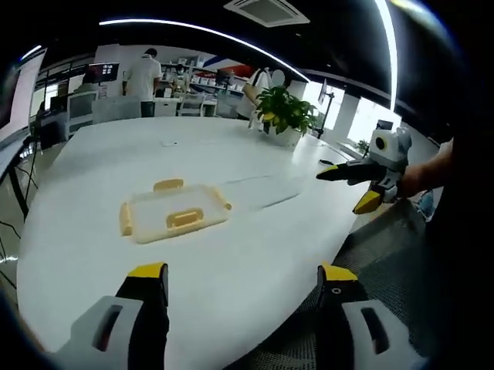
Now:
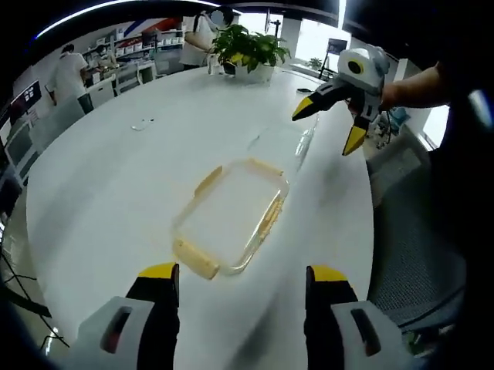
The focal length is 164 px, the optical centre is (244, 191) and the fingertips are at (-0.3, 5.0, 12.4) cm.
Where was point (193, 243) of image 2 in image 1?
[132, 214]
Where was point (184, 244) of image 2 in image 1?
[126, 210]
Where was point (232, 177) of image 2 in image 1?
[190, 194]
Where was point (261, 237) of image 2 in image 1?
[171, 235]
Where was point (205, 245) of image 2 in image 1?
[137, 219]
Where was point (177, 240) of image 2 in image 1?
[125, 202]
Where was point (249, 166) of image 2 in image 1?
[210, 193]
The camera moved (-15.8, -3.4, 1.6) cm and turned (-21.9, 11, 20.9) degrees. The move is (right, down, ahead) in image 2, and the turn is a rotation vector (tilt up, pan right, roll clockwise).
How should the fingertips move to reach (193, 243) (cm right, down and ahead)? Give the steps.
Same point in image 1: (132, 214)
Lens distortion: too large to triangulate
Depth ≈ 19.1 cm
Right of the camera ≈ -6.4 cm
Down from the camera ≈ 6.6 cm
From the fingertips = (right, down, depth) − fingertips = (-6.4, 6.6, 19.1) − (-0.3, 5.0, 12.4) = (-6.1, 1.6, 6.7) cm
Is that point where the fingertips would close? no
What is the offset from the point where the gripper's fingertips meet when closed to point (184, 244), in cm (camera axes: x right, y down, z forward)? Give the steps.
Same point in image 1: (126, 210)
Lens distortion: too large to triangulate
Depth ≈ 17.9 cm
Right of the camera ≈ -7.2 cm
Down from the camera ≈ 6.4 cm
From the fingertips = (right, down, depth) − fingertips = (-7.2, 6.4, 17.9) − (-0.3, 5.0, 12.4) = (-6.9, 1.4, 5.5) cm
Is that point where the fingertips would close? no
